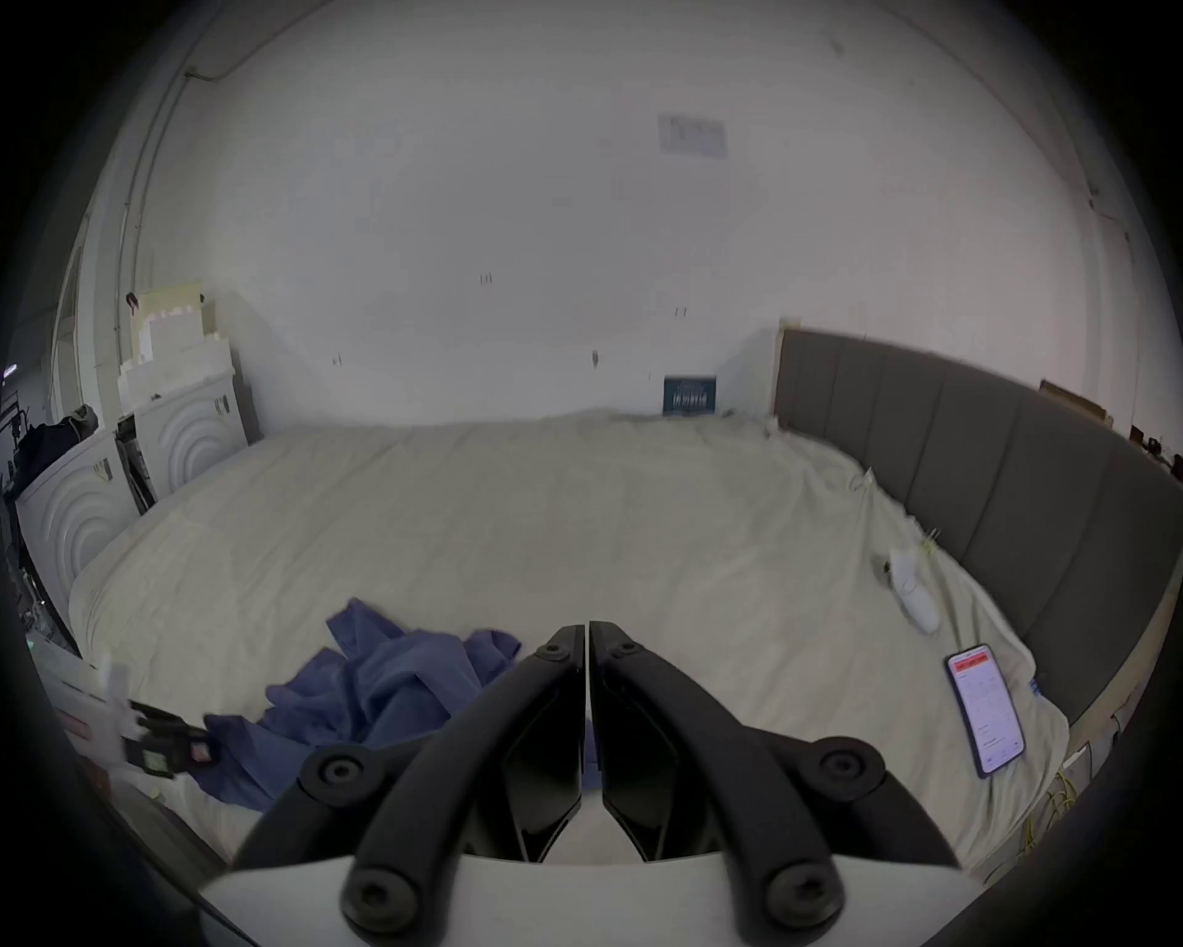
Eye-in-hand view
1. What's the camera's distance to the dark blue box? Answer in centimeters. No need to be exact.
About 111 cm
